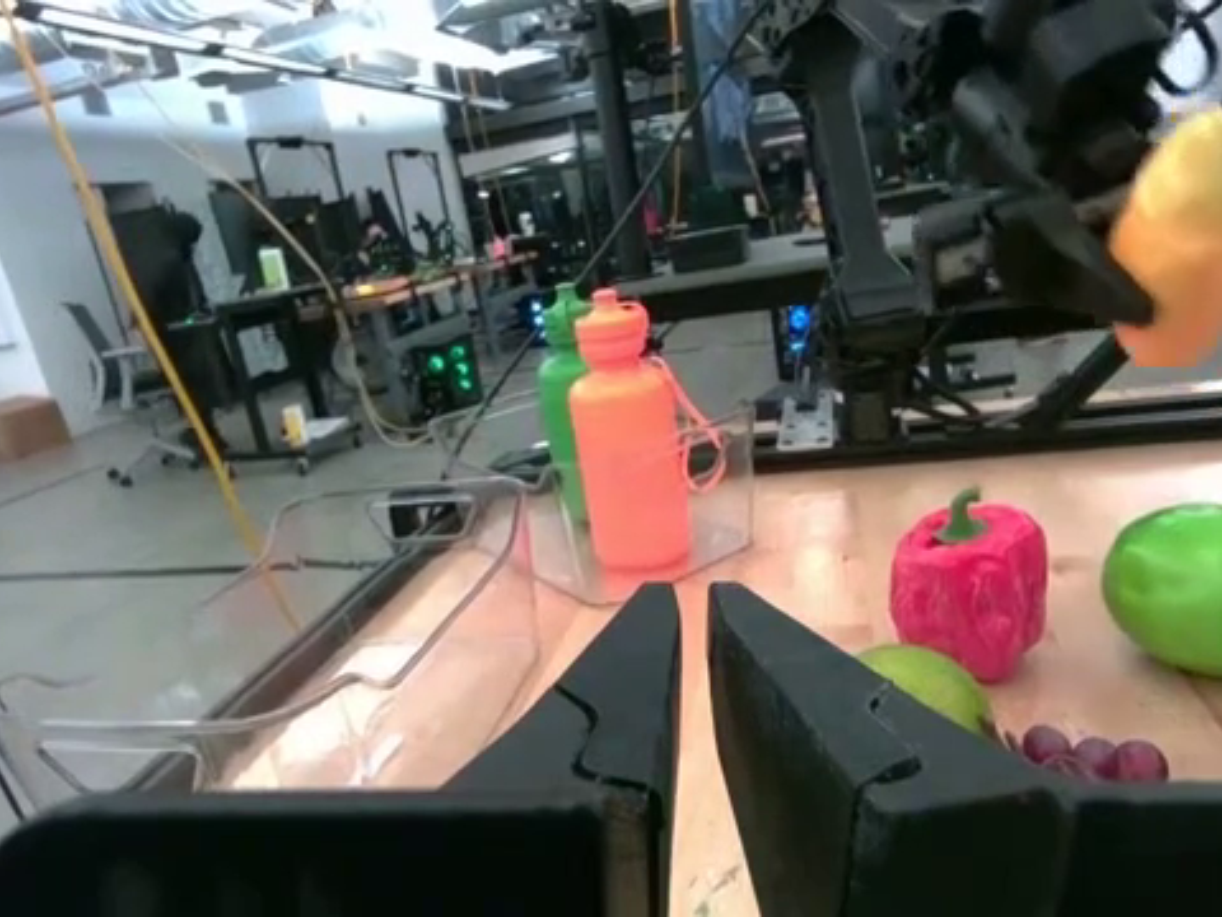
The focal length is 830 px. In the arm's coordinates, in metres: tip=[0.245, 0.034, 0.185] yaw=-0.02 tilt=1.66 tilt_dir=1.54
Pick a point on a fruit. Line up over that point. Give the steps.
Fruit: pixel (1197, 207)
Spot straight below the gripper: below the picture
Offset right in the picture ≈ 0.227 m
Offset up in the picture ≈ 0.240 m
Picture right, in the arm's axes = (cos(yaw), sin(yaw)) = (cos(-0.02), sin(-0.02)) = (1.000, -0.020)
Picture up, in the arm's axes = (-sin(yaw), cos(yaw)) = (0.020, 1.000)
Move = offset right × picture right + offset up × picture up = 0.227 × (1.000, -0.020) + 0.240 × (0.020, 1.000) = (0.232, 0.235) m
Target = tip + move = (0.245, 0.034) + (0.232, 0.235) = (0.477, 0.269) m
Length of the move = √(0.232² + 0.235²) = 0.330 m
Lined up before the move (within 0.02 m)? 0.330 ≥ 0.02, so no
